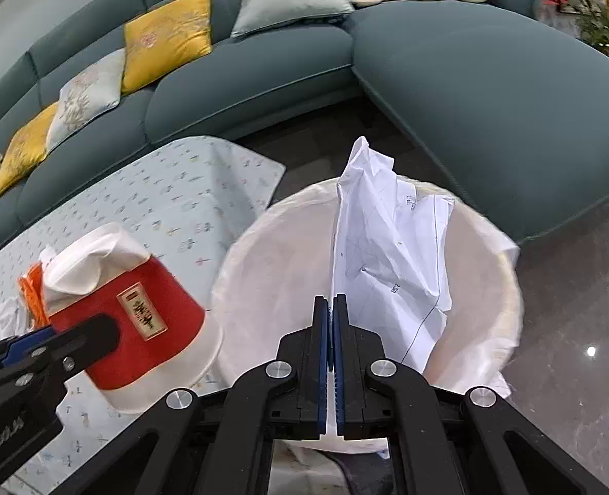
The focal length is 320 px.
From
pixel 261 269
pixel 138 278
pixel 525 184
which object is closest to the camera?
pixel 138 278

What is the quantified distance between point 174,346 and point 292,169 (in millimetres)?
996

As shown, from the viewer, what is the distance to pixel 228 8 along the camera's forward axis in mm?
1032

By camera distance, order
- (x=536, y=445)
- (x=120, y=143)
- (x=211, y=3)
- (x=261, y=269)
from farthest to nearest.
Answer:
1. (x=211, y=3)
2. (x=120, y=143)
3. (x=261, y=269)
4. (x=536, y=445)

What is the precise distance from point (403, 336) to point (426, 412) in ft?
0.19

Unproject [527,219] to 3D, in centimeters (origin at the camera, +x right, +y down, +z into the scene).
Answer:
(32.2, -3.7, 37.8)

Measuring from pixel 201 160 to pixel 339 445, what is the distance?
42.9 centimetres

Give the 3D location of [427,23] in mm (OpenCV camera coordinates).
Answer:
(341, -641, 699)

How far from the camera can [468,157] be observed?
1.489ft

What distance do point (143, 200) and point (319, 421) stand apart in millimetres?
469

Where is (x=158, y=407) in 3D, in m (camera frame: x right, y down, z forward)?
(-0.037, 0.040, 0.066)

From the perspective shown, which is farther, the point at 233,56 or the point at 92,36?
the point at 92,36

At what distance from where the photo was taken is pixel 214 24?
1.04 m

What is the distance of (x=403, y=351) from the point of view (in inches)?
4.57

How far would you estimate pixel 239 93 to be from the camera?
847 mm

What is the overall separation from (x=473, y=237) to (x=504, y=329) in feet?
0.32

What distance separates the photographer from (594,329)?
507mm

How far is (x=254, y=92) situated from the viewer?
85.3cm

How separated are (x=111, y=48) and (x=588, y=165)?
1.70m

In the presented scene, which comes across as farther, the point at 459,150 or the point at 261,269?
the point at 459,150

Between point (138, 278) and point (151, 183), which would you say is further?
point (151, 183)

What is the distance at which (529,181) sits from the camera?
0.37 meters

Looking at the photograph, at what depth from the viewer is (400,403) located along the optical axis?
64mm
